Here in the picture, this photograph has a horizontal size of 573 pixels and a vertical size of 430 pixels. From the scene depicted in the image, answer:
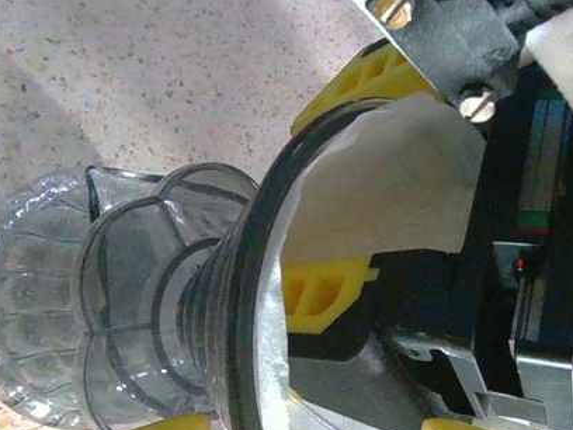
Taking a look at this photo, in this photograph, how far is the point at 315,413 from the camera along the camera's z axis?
12.3 cm

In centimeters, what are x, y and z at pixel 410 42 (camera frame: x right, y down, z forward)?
(1.9, -2.6, 8.4)

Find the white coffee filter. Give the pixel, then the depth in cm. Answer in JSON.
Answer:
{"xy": [406, 183], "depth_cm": 12.0}

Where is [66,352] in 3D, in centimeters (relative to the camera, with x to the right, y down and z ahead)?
(-6.9, 4.3, 17.3)

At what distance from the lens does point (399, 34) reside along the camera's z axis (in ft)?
0.28

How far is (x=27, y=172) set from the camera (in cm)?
23.6

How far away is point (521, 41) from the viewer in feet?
0.26

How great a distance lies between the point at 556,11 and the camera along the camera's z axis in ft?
0.24

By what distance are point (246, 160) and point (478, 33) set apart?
0.803ft

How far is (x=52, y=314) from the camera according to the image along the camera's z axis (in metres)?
0.18

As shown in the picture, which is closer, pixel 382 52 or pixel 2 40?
pixel 382 52

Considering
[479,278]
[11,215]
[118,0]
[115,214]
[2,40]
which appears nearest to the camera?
[479,278]

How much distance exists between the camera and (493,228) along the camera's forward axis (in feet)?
0.35

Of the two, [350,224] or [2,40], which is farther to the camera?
[2,40]

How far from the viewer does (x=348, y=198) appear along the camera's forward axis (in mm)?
123

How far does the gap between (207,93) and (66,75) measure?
0.08 meters

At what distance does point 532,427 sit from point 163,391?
99 mm

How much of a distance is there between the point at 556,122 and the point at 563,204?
2.0 centimetres
